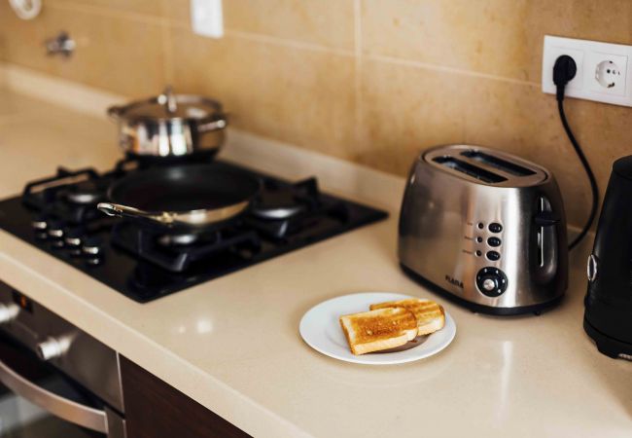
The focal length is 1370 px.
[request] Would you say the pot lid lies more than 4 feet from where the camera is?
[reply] yes
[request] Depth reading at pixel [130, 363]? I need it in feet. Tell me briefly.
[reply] The depth is 7 feet.
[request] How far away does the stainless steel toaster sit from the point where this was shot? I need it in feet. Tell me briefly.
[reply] Maybe 7 feet.
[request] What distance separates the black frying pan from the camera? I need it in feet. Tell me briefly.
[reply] Depth: 8 feet.
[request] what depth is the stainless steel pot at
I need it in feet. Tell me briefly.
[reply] Looks like 8 feet.
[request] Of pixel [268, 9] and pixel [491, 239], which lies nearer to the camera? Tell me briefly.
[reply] Looks like pixel [491, 239].
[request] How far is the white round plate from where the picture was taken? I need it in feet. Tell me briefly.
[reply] Roughly 6 feet from the viewpoint.
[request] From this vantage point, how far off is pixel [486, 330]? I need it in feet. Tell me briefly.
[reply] Maybe 7 feet.
